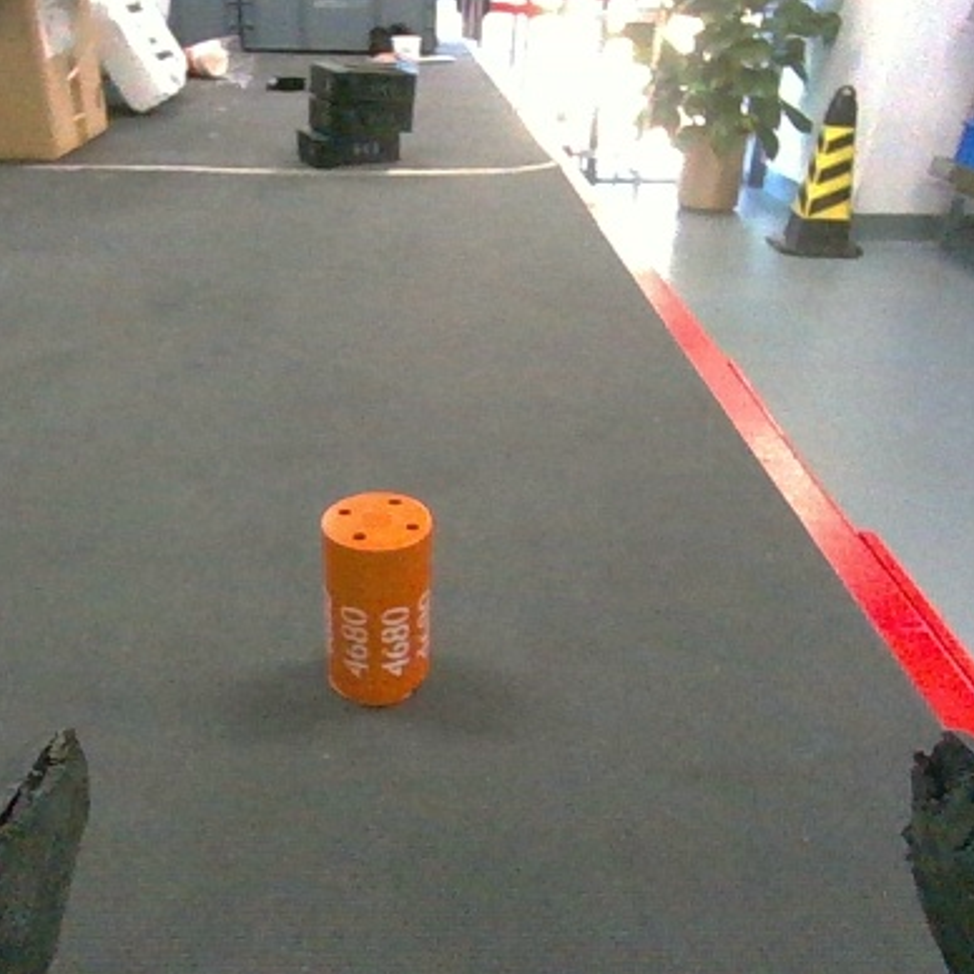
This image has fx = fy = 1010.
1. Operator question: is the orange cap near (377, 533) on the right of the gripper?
No
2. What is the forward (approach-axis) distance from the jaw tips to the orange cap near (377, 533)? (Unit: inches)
Approx. 10.5 in
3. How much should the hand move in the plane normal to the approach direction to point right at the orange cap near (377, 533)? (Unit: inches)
Left by 0.8 in, then down by 4.9 in
